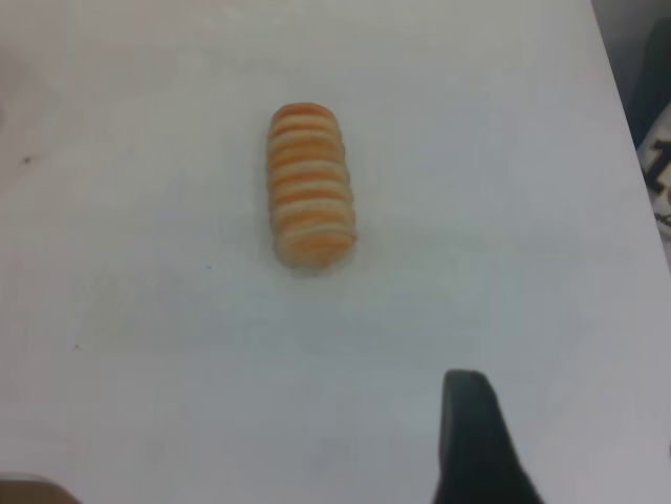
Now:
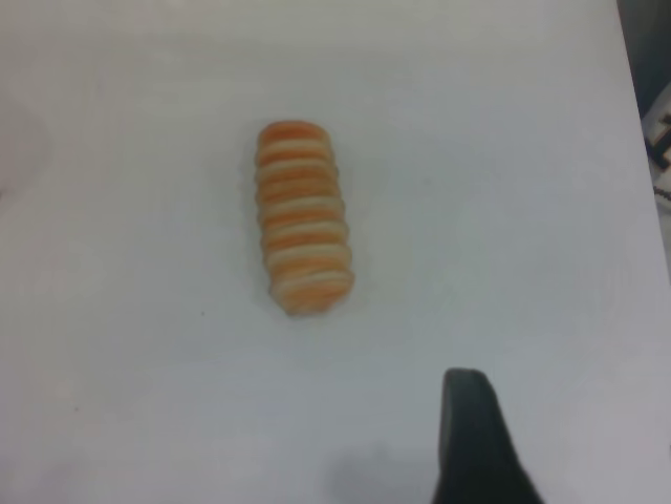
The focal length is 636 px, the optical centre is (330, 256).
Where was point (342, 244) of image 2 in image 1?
[346, 203]
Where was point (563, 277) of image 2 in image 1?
[562, 256]
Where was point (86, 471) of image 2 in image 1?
[79, 405]
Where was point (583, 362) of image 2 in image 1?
[585, 333]
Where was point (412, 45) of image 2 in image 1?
[416, 62]
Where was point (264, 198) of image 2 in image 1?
[274, 165]
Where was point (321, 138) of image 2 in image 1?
[329, 117]
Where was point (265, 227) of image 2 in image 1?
[273, 189]
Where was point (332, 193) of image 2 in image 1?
[338, 161]
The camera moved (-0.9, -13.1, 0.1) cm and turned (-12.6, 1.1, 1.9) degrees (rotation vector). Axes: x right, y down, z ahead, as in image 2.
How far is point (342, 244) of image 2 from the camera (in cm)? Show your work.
Same point in image 1: (346, 203)
Lens distortion: small
With the camera's turn undone = (346, 203) rotated by (12.6, -1.1, -1.9) degrees = (330, 57)
Parallax in y = 57 - 244 = -187 px
Pixels from centre = 57 - 256 = -199 px
Depth = (focal length * move down - pixels from centre * move ahead) / parallax = (636 * (-13.1) - (-199) * 0.1) / (-187) = (-8331.6 - (-19.9)) / (-187) = -8311.7 / (-187) = 44.4 cm
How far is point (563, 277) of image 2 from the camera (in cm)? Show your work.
Same point in image 1: (562, 256)
Lens distortion: small
With the camera's turn undone = (562, 256) rotated by (12.6, -1.1, -1.9) degrees = (552, 107)
Parallax in y = 107 - 277 = -170 px
Pixels from centre = 107 - 256 = -149 px
Depth = (focal length * move down - pixels from centre * move ahead) / parallax = (636 * (-13.1) - (-149) * 0.1) / (-170) = (-8331.6 - (-14.9)) / (-170) = -8316.7 / (-170) = 48.9 cm
